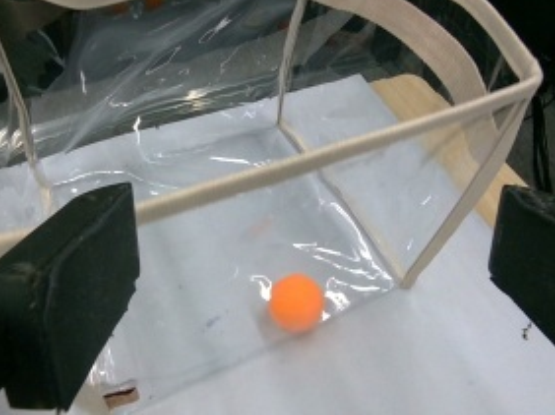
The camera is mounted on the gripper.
What's the orange ball near (298, 301)'s width, in cm? A rough figure will do. Answer in a sentence. My estimate is 4cm.
Let me know the depth of the orange ball near (298, 301). (in cm) A rough figure will do. Tell me briefly. Close to 30cm.
